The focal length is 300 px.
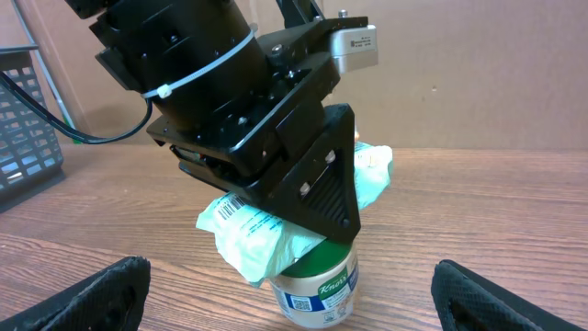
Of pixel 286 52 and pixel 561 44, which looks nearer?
pixel 286 52

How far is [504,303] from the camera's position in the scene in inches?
2.53

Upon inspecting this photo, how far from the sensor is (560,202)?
0.391 m

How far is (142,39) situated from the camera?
10.2cm

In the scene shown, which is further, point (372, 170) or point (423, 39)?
point (423, 39)

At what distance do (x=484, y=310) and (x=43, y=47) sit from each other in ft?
3.826

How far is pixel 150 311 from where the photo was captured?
318 millimetres

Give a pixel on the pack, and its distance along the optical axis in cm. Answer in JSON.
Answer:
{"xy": [248, 240], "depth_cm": 13.9}

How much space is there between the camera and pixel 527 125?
516 millimetres

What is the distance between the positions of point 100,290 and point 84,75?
99.0 centimetres

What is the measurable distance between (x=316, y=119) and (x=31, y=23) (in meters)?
1.103

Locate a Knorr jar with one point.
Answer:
(317,290)

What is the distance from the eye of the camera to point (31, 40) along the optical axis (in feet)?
2.846

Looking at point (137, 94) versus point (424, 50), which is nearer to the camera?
point (424, 50)

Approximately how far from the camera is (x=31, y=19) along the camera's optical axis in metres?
0.833

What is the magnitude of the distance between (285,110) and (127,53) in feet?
0.197

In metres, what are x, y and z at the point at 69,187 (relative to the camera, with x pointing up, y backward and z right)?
(-0.050, -0.640, -0.481)

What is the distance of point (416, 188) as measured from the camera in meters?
0.464

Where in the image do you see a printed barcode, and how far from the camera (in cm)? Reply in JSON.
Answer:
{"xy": [230, 208], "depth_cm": 15.1}

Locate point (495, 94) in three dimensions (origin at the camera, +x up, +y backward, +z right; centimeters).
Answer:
(12.1, -51.2, 35.4)
